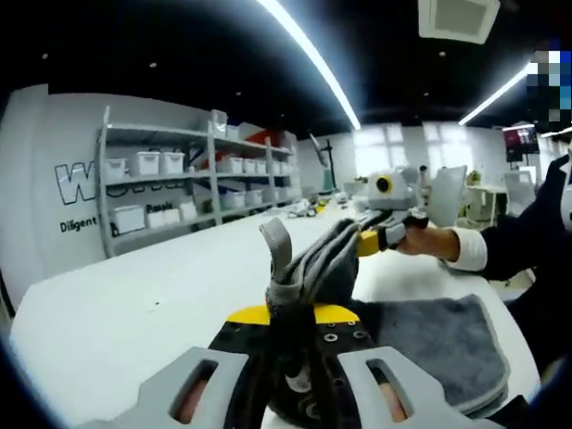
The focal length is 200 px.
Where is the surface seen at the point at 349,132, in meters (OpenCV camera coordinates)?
(2.123, -2.727, 5.939)

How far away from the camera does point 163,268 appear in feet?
1.618

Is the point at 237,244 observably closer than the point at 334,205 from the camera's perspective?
Yes

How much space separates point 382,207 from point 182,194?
3.058m

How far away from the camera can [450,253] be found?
10.82 inches

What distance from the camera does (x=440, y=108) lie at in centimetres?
353.8

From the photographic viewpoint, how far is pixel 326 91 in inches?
133.09

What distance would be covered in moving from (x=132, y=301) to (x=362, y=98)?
5062 mm

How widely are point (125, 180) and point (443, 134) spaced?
24.736ft

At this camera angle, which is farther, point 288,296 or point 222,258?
point 222,258

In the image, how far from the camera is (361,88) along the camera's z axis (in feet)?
10.996

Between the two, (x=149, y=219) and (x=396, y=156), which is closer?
(x=149, y=219)

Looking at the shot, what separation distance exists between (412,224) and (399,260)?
18.6cm

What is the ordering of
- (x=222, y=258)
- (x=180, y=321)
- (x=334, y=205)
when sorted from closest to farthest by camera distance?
(x=180, y=321) < (x=222, y=258) < (x=334, y=205)

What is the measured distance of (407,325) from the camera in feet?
0.541

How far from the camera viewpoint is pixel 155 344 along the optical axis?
7.24 inches

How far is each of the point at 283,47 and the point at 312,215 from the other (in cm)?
239.7

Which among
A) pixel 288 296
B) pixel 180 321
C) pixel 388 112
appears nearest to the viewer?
pixel 288 296

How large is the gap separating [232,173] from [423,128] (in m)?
5.890

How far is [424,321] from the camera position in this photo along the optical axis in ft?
0.529

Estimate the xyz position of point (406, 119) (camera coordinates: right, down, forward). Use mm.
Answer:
(3725, -2982, 4756)

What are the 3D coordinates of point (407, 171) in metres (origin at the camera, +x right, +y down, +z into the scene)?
(0.183, -0.065, 0.252)

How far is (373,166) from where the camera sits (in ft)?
18.759
